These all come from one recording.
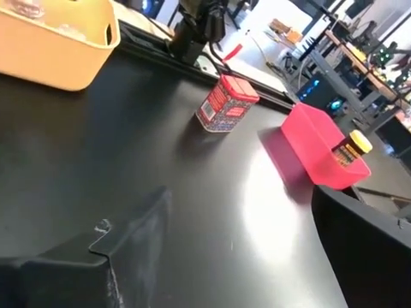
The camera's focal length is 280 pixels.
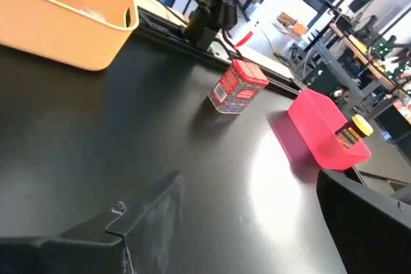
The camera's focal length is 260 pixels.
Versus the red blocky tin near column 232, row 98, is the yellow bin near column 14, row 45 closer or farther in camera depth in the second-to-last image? closer
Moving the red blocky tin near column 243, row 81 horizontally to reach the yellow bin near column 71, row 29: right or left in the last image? left
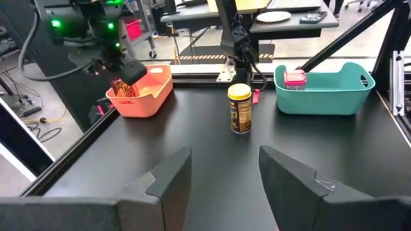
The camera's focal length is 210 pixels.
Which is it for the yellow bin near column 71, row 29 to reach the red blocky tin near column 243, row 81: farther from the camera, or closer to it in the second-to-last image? farther
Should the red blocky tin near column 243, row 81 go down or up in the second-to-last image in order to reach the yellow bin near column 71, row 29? up
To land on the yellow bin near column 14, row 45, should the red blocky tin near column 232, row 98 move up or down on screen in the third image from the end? up
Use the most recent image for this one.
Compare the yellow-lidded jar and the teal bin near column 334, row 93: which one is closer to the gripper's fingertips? the yellow-lidded jar
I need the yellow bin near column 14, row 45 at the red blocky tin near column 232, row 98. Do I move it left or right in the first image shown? right
